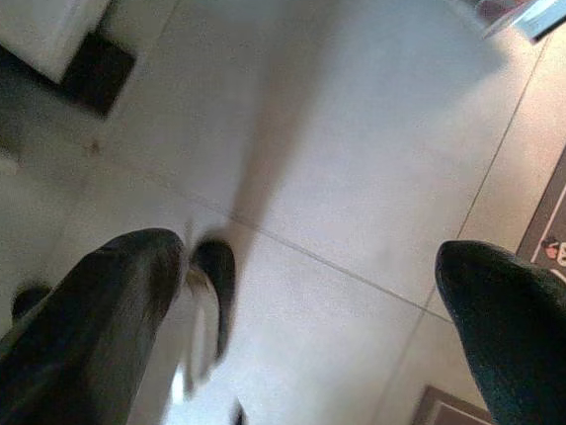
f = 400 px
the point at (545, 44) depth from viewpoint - 0.616 m.
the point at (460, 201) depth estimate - 0.618 m.
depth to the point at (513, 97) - 0.621 m.
